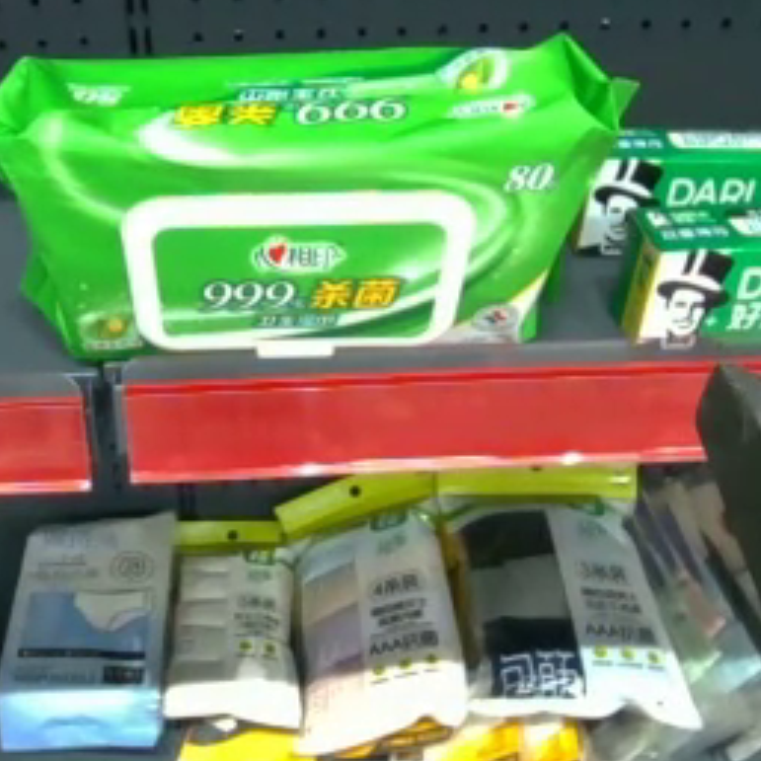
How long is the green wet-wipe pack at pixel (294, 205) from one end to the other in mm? about 183 millimetres
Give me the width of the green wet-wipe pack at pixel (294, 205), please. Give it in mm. about 104 millimetres
